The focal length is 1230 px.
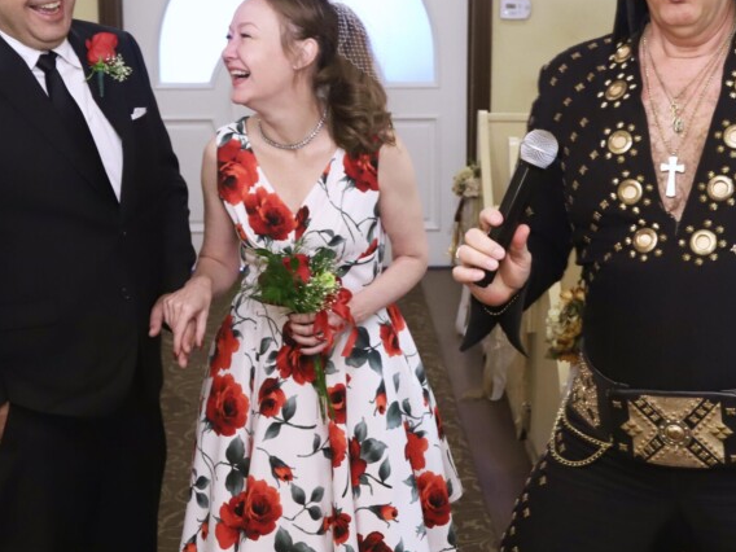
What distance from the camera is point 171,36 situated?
25.8 ft

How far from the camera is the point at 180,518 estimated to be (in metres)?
3.94

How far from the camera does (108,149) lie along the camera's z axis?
91.0 inches

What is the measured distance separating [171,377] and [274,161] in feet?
10.8

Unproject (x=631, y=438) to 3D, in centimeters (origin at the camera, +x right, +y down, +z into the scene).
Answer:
(35, 22, 163)

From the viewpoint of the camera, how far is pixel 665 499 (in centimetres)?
164

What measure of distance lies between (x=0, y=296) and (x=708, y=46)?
1303mm

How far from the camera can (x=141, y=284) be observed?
2353 mm

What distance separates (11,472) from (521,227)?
3.72 ft

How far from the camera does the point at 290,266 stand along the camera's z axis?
7.04 ft

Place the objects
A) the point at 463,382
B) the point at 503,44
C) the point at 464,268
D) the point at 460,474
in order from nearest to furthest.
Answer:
1. the point at 464,268
2. the point at 460,474
3. the point at 463,382
4. the point at 503,44

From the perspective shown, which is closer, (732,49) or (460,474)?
(732,49)

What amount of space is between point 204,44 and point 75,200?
19.2ft

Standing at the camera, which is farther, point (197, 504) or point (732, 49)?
point (197, 504)

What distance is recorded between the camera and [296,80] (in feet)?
7.55

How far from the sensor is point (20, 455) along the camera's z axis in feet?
7.34

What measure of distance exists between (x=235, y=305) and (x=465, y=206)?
3763 mm

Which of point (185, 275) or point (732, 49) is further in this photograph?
point (185, 275)

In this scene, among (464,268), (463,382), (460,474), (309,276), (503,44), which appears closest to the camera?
(464,268)

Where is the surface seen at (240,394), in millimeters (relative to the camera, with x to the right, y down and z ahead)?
(-236, 219, 2286)

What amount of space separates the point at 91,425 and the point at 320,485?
45 centimetres

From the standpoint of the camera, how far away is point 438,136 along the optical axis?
26.5 feet

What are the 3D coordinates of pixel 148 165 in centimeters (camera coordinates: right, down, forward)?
(-43, -22, 240)
